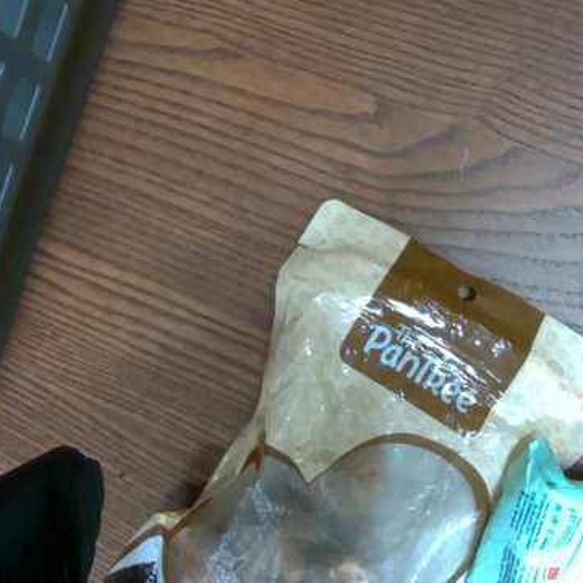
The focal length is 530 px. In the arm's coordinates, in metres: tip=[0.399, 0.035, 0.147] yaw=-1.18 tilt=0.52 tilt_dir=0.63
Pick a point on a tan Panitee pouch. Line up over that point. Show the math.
Tan Panitee pouch: pixel (429, 374)
Spot straight below the gripper: (381, 386)
Error right in the image ≈ 0.020 m
Error up in the image ≈ 0.005 m
Image right, in the arm's axes = (cos(yaw), sin(yaw)) = (cos(-1.18), sin(-1.18)) = (0.381, -0.925)
Image up, in the arm's axes = (-sin(yaw), cos(yaw)) = (0.925, 0.381)
Move = error right × image right + error up × image up = 0.020 × (0.381, -0.925) + 0.005 × (0.925, 0.381) = (0.012, -0.017) m
Goal = tip + move = (0.399, 0.035) + (0.012, -0.017) = (0.411, 0.018) m
Distance to move = √(0.012² + (-0.017)²) = 0.021 m
Lined up before moving (within 0.02 m)? 0.021 ≥ 0.02, so no
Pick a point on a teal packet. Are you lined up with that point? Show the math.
Teal packet: pixel (541, 544)
Spot straight below the gripper: (381, 386)
Error right in the image ≈ 0.064 m
Error up in the image ≈ -0.060 m
Image right, in the arm's axes = (cos(yaw), sin(yaw)) = (cos(-1.18), sin(-1.18)) = (0.381, -0.925)
Image up, in the arm's axes = (-sin(yaw), cos(yaw)) = (0.925, 0.381)
Move = error right × image right + error up × image up = 0.064 × (0.381, -0.925) + (-0.060) × (0.925, 0.381) = (-0.031, -0.082) m
Goal = tip + move = (0.399, 0.035) + (-0.031, -0.082) = (0.368, -0.047) m
Distance to move = √((-0.031)² + (-0.082)²) = 0.088 m
Lined up (within 0.02 m)? 0.088 ≥ 0.02, so no
